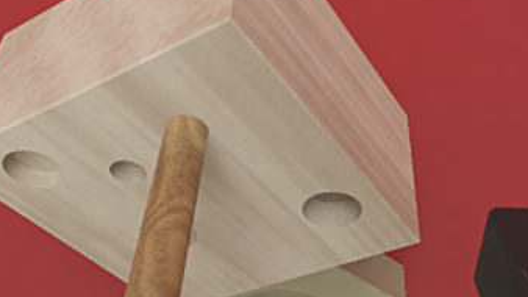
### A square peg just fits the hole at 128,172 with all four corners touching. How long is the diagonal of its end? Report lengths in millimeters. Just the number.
8

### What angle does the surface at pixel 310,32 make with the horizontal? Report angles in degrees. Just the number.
90

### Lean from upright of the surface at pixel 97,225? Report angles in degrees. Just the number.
90

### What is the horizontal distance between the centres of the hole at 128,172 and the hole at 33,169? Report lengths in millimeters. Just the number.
20

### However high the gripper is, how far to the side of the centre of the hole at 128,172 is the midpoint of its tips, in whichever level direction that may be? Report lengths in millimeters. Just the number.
41

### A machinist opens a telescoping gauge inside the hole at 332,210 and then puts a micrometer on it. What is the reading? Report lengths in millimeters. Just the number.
14

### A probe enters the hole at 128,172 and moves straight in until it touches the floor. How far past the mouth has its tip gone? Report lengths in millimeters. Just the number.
5

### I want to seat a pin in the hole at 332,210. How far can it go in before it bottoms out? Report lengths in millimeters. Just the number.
7

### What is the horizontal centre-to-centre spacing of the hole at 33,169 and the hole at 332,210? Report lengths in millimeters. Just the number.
65

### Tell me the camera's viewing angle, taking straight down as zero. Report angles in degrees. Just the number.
49

